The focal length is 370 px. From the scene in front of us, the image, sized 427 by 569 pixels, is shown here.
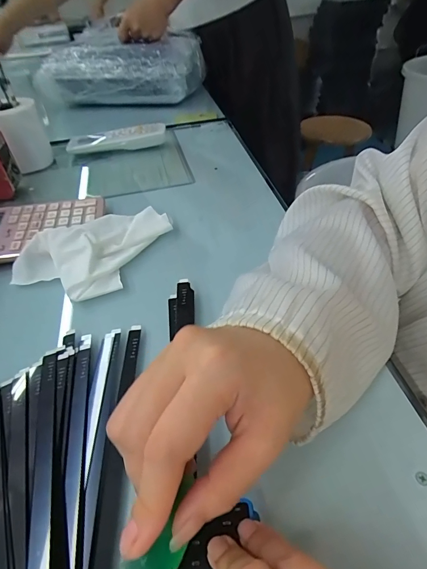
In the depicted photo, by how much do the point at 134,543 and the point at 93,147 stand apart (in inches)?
22.62

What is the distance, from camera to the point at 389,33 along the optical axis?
82.16 inches

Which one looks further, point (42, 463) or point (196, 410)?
point (42, 463)

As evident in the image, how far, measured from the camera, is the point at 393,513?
0.32 metres

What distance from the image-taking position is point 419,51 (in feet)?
5.39

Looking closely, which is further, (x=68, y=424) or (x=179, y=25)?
(x=179, y=25)

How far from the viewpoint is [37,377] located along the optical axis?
0.909ft

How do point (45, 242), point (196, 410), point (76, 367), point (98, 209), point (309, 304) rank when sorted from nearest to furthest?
point (196, 410) < point (309, 304) < point (76, 367) < point (45, 242) < point (98, 209)

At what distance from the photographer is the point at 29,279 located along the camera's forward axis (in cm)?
37.1

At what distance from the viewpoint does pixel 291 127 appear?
104.7 centimetres

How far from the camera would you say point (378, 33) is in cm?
205.4

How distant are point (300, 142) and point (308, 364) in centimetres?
108.1

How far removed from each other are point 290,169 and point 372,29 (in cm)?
149.5

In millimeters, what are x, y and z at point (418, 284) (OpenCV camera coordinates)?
(171, 0, 306)

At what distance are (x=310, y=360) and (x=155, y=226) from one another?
10.54 inches

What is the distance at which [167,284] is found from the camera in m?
0.96

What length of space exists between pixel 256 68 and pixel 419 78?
115.3 cm

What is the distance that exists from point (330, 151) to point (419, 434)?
1.25 m

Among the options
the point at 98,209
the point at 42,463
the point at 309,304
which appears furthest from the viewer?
the point at 98,209

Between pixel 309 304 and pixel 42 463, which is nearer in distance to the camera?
pixel 309 304

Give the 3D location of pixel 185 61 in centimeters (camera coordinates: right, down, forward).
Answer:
(-5.4, -43.1, 70.7)

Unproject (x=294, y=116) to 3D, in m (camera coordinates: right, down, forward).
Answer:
(0.232, -0.478, 1.044)

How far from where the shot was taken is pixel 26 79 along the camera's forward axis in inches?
67.87
